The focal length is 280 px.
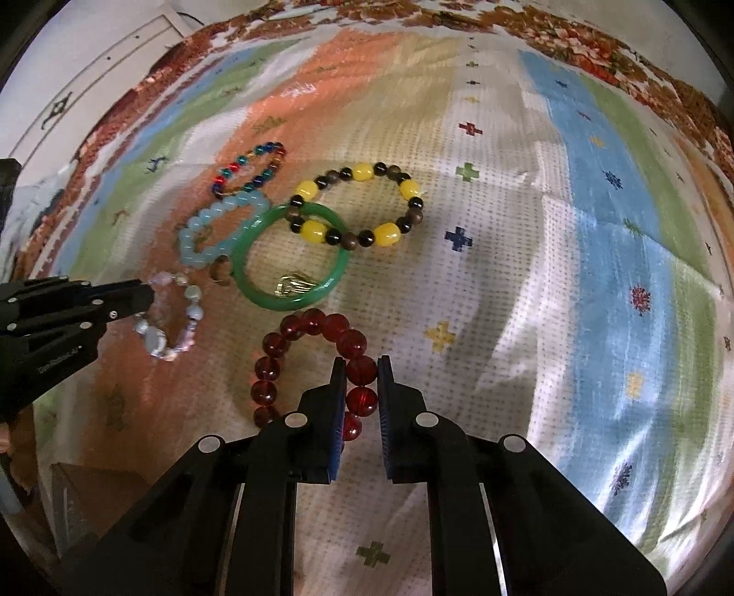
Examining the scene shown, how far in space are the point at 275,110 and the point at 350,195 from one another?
17.1 cm

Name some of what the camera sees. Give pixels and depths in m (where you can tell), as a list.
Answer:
- cloth-covered tabletop [527, 274]: 0.137 m
- green bangle [293, 256]
- red bracelet [317, 361]

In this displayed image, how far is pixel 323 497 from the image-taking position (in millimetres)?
110

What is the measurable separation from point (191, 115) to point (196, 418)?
0.390 meters

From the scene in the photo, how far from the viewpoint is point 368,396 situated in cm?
11.4

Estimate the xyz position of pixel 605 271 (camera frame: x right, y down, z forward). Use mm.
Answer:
(155, -19, 133)

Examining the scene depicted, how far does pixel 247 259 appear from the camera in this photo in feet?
0.542

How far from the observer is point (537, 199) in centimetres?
15.4

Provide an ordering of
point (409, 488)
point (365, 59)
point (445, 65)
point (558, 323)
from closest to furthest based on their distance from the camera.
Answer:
1. point (409, 488)
2. point (558, 323)
3. point (445, 65)
4. point (365, 59)

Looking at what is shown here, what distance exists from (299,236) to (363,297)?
58 mm

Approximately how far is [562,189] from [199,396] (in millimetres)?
273

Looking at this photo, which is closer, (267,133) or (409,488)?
(409,488)

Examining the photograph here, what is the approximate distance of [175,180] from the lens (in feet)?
0.707

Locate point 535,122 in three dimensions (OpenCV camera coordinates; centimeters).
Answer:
(15.5, -16.3, 18.5)

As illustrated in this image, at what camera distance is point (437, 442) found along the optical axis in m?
0.068

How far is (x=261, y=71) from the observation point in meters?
0.298

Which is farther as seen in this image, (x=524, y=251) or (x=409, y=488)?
(x=524, y=251)

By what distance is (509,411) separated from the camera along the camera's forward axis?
0.114m
